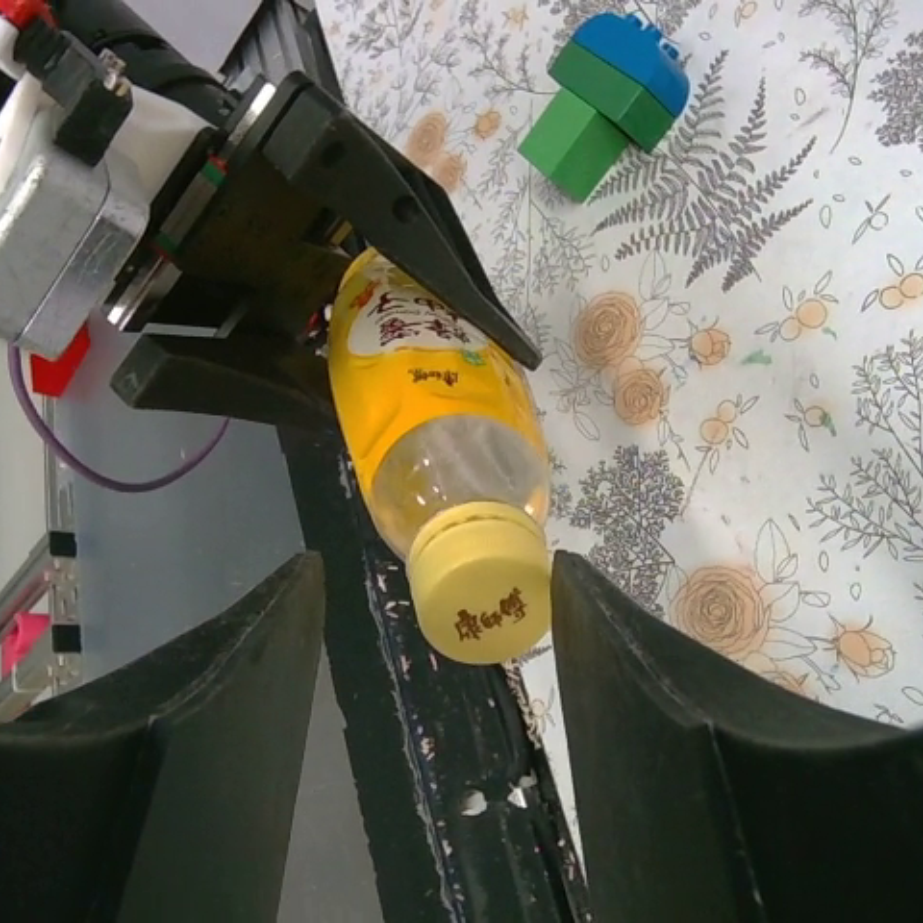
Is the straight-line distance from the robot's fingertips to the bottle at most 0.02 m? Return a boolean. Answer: false
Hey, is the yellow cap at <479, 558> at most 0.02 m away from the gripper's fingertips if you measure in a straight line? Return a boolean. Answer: true
